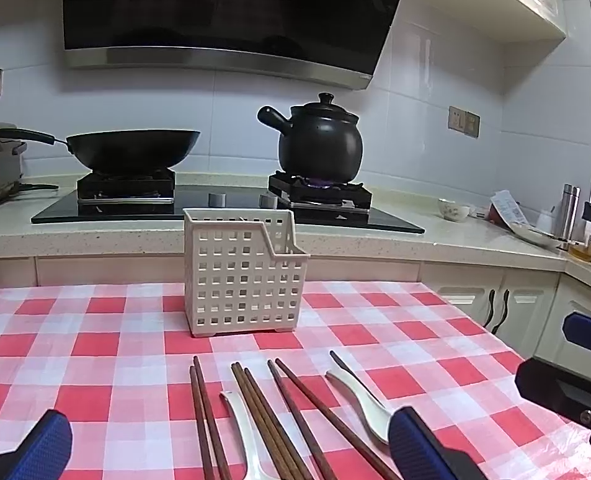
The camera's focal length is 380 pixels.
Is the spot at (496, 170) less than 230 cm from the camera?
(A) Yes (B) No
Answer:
A
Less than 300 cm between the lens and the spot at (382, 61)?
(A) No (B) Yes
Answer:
B
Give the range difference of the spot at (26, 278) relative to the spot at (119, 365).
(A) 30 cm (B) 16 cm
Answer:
B
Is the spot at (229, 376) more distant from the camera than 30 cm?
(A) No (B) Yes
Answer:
B
